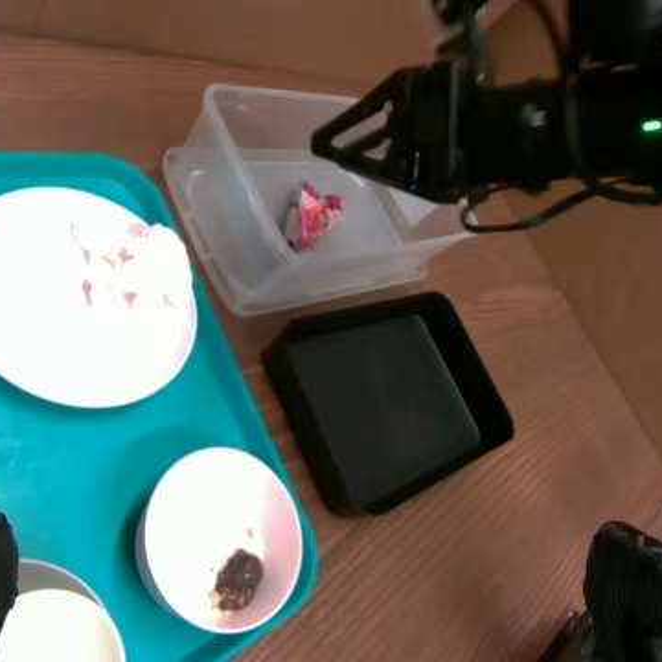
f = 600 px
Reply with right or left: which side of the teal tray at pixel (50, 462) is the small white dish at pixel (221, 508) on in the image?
right
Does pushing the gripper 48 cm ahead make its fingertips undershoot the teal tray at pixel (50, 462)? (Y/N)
N.
